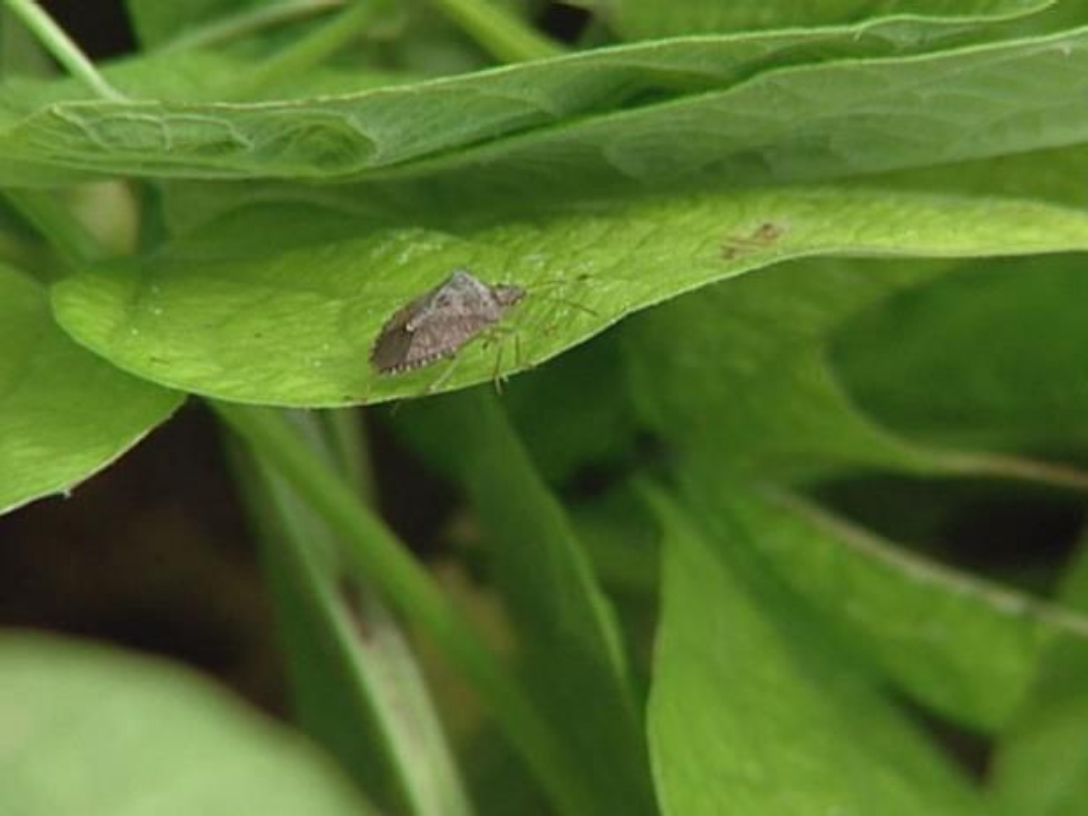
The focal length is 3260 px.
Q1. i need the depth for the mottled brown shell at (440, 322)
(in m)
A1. Approximately 0.274 meters.

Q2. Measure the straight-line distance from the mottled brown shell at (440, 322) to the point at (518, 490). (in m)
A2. Approximately 0.043 meters.

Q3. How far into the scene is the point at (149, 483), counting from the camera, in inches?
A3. Approximately 15.9 inches.

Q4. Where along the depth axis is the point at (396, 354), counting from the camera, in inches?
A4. Approximately 10.7 inches.

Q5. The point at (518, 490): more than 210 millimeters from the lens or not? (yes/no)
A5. Yes.

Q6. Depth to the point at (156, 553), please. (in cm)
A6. Approximately 40.9 centimeters.

